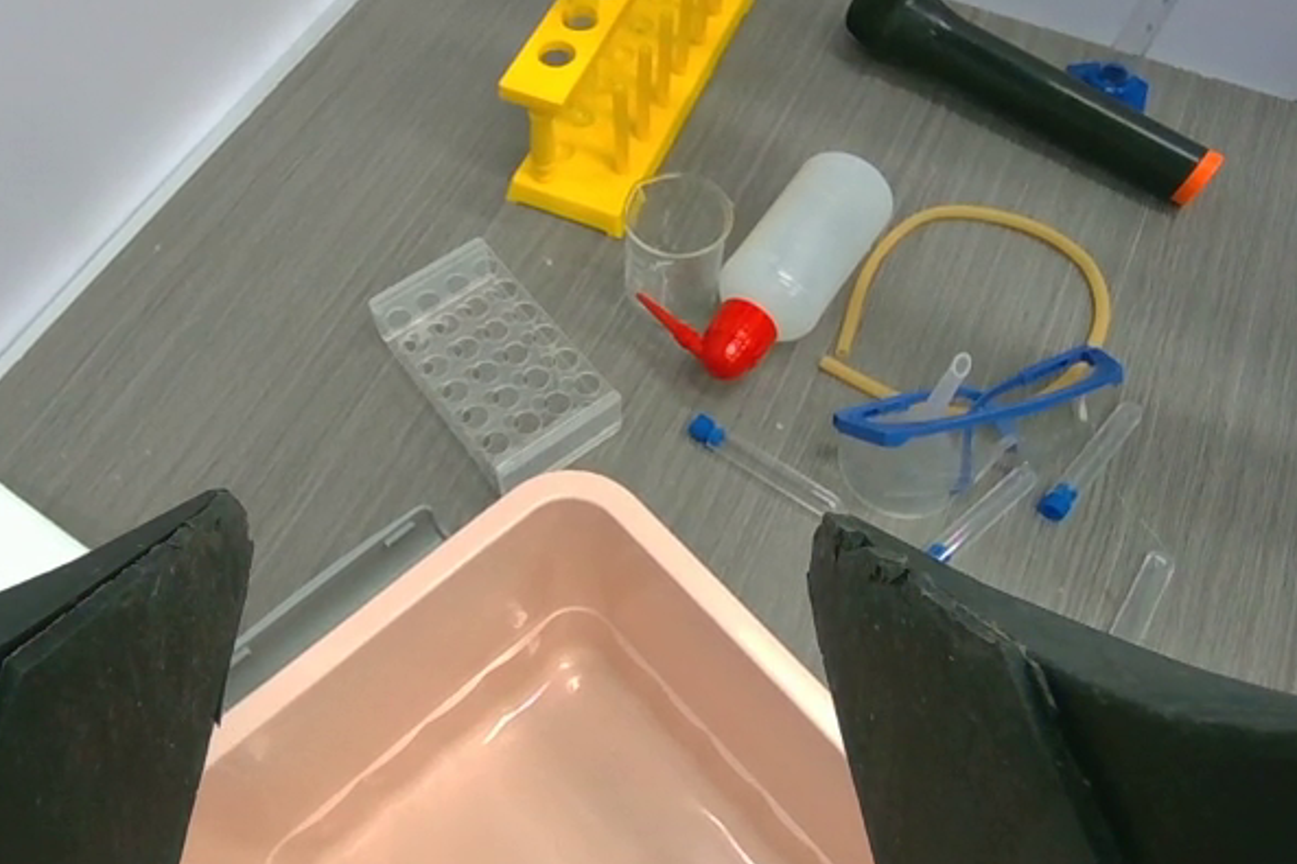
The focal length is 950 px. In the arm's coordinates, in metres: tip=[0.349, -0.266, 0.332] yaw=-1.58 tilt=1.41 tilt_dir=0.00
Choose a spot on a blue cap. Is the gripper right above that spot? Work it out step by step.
Blue cap: pixel (1059, 499)
Spot straight below the gripper: (595, 818)
Gap right in the picture ≈ 0.238 m
Gap up in the picture ≈ 0.142 m
Picture right, in the arm's axes = (cos(yaw), sin(yaw)) = (cos(-1.58), sin(-1.58)) = (-0.009, -1.000)
Picture up, in the arm's axes = (-sin(yaw), cos(yaw)) = (1.000, -0.009)
Move = gap right × picture right + gap up × picture up = 0.238 × (-0.009, -1.000) + 0.142 × (1.000, -0.009) = (0.140, -0.239) m
Goal = tip + move = (0.349, -0.266) + (0.140, -0.239) = (0.489, -0.505) m
Distance to move = √(0.140² + (-0.239)²) = 0.277 m
Lined up (within 0.02 m)? 0.277 ≥ 0.02, so no
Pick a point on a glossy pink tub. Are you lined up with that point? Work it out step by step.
Glossy pink tub: pixel (536, 760)
Spot straight below the gripper: (595, 818)
Gap right in the picture ≈ -0.025 m
Gap up in the picture ≈ 0.026 m
Picture right, in the arm's axes = (cos(yaw), sin(yaw)) = (cos(-1.58), sin(-1.58)) = (-0.009, -1.000)
Picture up, in the arm's axes = (-sin(yaw), cos(yaw)) = (1.000, -0.009)
Move = gap right × picture right + gap up × picture up = -0.025 × (-0.009, -1.000) + 0.026 × (1.000, -0.009) = (0.026, 0.025) m
Goal = tip + move = (0.349, -0.266) + (0.026, 0.025) = (0.375, -0.241) m
Distance to move = √(0.026² + 0.025²) = 0.036 m
Lined up (within 0.02 m)? 0.036 ≥ 0.02, so no
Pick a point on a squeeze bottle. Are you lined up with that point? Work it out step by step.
Squeeze bottle: pixel (808, 246)
Spot straight below the gripper: (595, 818)
Gap right in the picture ≈ 0.125 m
Gap up in the picture ≈ 0.275 m
Picture right, in the arm's axes = (cos(yaw), sin(yaw)) = (cos(-1.58), sin(-1.58)) = (-0.009, -1.000)
Picture up, in the arm's axes = (-sin(yaw), cos(yaw)) = (1.000, -0.009)
Move = gap right × picture right + gap up × picture up = 0.125 × (-0.009, -1.000) + 0.275 × (1.000, -0.009) = (0.274, -0.127) m
Goal = tip + move = (0.349, -0.266) + (0.274, -0.127) = (0.623, -0.393) m
Distance to move = √(0.274² + (-0.127)²) = 0.302 m
Lined up (within 0.02 m)? 0.302 ≥ 0.02, so no
